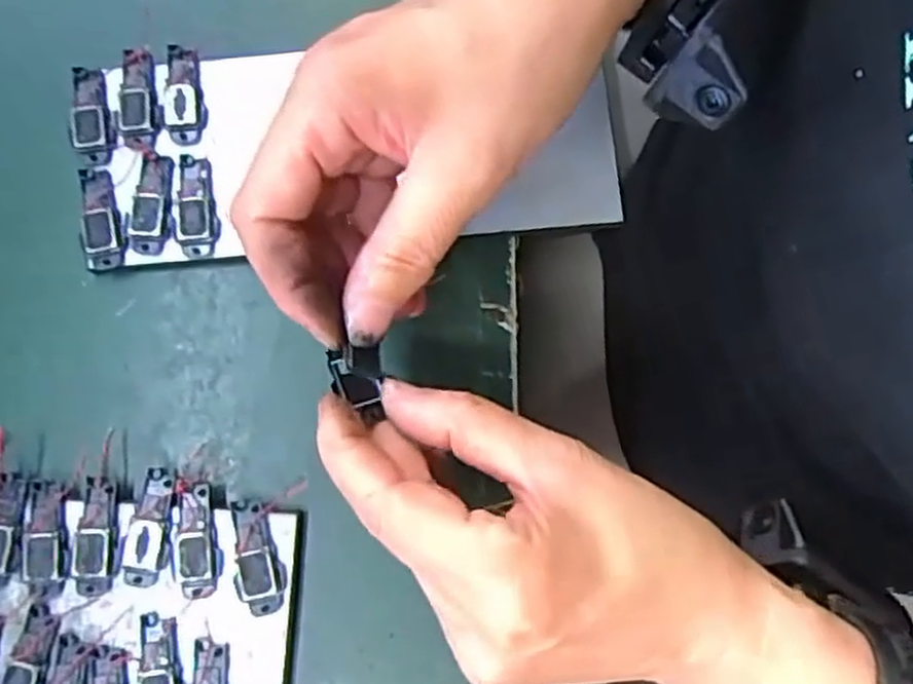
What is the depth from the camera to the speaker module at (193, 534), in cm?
27.6
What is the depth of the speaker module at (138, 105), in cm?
30.4
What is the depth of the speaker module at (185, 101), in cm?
30.5
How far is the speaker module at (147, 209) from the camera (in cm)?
29.9
